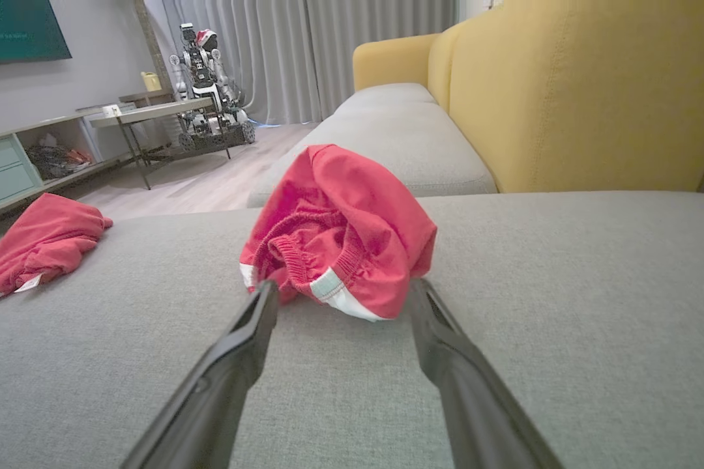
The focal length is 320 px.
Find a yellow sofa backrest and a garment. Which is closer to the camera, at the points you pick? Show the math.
Yellow sofa backrest: pixel (587, 95), depth ≈ 49.0 cm
Garment: pixel (341, 241), depth ≈ 27.0 cm
Comparison: 27.0 < 49.0
Answer: garment
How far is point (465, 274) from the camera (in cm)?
29.4
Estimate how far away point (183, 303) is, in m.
0.316
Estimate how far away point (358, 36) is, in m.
3.298
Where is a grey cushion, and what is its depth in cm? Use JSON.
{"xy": [405, 134], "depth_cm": 89.4}
